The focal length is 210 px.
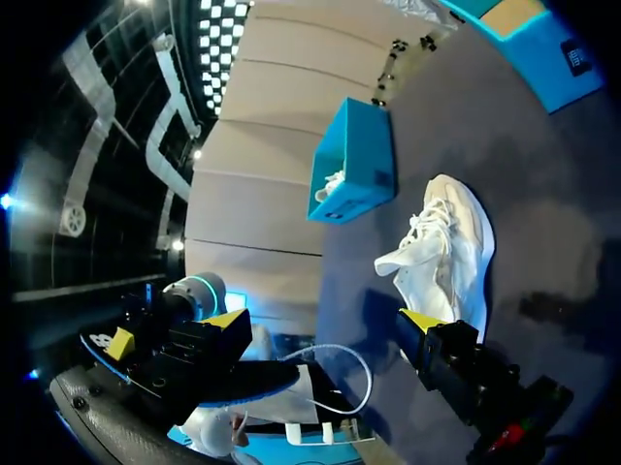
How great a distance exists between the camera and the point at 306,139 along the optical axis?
6.943ft

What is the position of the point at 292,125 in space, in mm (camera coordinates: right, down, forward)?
(-371, -1309, 2093)

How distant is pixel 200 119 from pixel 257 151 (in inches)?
190.62

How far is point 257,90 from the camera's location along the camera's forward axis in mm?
1792

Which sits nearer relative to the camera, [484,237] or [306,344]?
[484,237]

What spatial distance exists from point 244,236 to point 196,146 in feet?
16.59

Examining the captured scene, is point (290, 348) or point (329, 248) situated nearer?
point (329, 248)

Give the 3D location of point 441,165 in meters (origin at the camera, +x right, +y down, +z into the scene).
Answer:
(0.227, -0.143, 0.334)

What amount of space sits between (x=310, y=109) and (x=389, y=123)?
6.339 ft

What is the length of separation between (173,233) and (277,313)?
4.95 m

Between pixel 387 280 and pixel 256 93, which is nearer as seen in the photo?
pixel 387 280

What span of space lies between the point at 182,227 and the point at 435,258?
641.1 centimetres

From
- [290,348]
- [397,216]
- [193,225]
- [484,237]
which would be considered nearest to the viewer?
[484,237]

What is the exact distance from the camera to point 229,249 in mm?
1833

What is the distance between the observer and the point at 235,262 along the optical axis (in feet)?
6.10

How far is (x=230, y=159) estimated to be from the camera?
1747 mm

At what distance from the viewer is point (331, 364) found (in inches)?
28.27

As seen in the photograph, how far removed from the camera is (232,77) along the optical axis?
1644 mm

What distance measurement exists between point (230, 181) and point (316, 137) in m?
1.12

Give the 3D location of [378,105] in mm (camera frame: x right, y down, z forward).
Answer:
(673, -1656, 2084)

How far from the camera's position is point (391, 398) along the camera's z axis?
1.147 feet

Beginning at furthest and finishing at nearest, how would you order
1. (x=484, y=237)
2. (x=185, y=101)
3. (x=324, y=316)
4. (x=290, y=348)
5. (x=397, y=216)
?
(x=185, y=101), (x=290, y=348), (x=324, y=316), (x=397, y=216), (x=484, y=237)

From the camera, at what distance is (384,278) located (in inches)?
19.15
